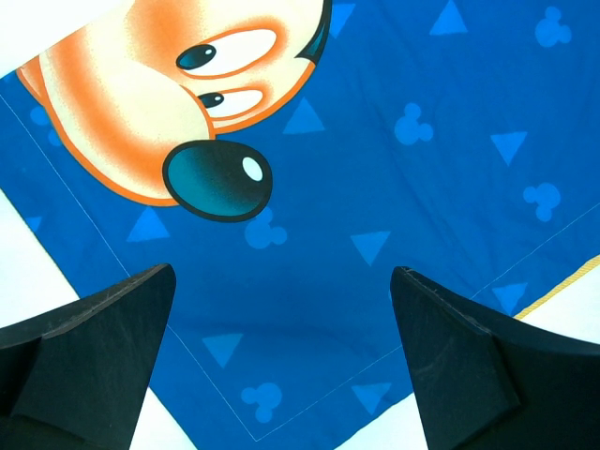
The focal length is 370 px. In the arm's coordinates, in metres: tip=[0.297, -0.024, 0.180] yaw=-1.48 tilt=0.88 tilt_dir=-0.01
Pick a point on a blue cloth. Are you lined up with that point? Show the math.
Blue cloth: at (434, 150)
Spot straight below the gripper: (267, 249)
Gap right in the image ≈ 0.144 m
Gap up in the image ≈ 0.086 m
Image right, in the arm's axes = (cos(yaw), sin(yaw)) = (cos(-1.48), sin(-1.48)) = (0.091, -0.996)
Image up, in the arm's axes = (-sin(yaw), cos(yaw)) = (0.996, 0.091)
Move = gap right * image right + gap up * image up = 0.144 * (0.091, -0.996) + 0.086 * (0.996, 0.091) = (0.099, -0.136) m
Goal = tip + move = (0.297, -0.024) + (0.099, -0.136) = (0.396, -0.160) m
Length of the move = sqrt(0.099^2 + (-0.136)^2) = 0.168 m
Lined up (within 0.02 m)? 0.168 >= 0.02, so no
